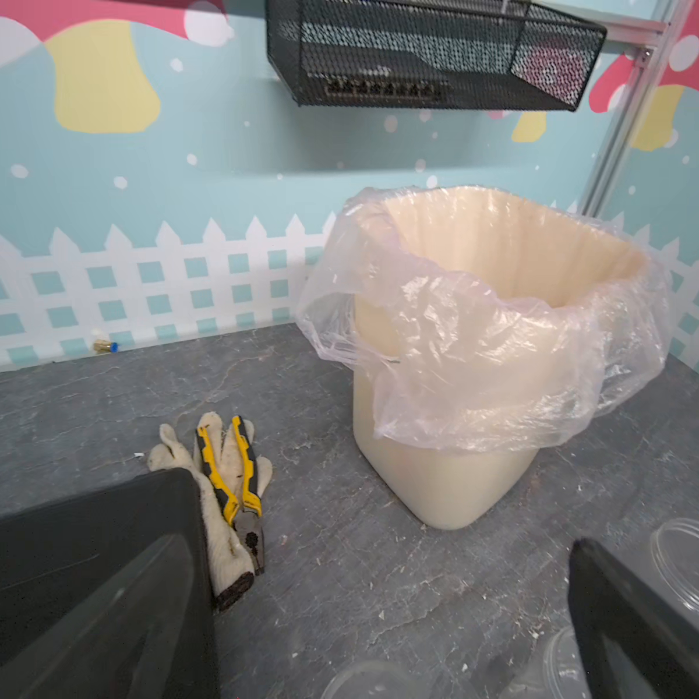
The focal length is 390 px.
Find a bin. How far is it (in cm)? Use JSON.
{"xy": [492, 314], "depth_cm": 21.8}
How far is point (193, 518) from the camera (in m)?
0.330
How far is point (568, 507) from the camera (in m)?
0.441
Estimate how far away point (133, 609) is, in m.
0.074
